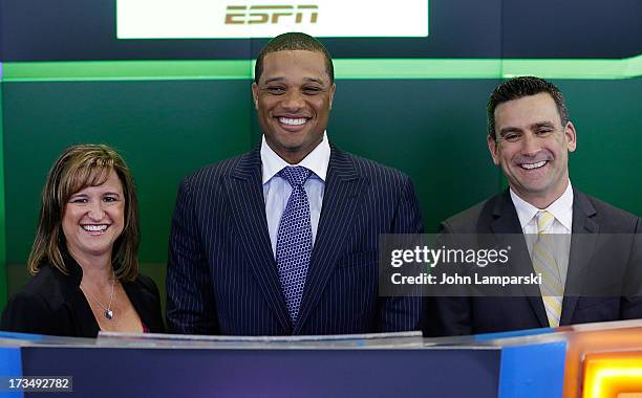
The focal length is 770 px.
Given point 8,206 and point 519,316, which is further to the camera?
point 8,206

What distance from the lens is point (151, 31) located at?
332cm

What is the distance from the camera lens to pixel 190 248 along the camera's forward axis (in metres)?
2.26

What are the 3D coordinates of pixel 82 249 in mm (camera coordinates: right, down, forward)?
(-723, 154, 2320)

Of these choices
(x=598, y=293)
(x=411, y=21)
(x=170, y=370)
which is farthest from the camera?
(x=411, y=21)

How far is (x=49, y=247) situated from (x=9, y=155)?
4.22 feet

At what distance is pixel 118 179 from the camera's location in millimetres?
2367

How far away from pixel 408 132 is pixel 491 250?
44.7 inches

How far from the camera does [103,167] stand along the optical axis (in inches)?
91.4

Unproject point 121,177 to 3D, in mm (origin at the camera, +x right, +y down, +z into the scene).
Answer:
(-623, -67, 2387)

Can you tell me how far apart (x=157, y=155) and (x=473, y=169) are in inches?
54.3

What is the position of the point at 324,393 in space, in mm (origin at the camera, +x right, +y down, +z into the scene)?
(4, 238, 935)

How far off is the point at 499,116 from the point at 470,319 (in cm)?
67

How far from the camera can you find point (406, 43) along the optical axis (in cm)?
333

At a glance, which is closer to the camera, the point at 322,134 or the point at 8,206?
the point at 322,134

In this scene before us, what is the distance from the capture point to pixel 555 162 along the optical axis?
7.75 ft

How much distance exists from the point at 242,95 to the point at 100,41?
660 mm

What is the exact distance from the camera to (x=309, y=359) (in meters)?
0.93

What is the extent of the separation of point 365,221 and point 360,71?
126 cm

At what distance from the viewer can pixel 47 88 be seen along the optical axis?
3.36 metres

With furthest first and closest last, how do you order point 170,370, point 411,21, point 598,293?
1. point 411,21
2. point 598,293
3. point 170,370

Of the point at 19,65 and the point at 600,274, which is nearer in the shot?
the point at 600,274

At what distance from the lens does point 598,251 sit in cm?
223
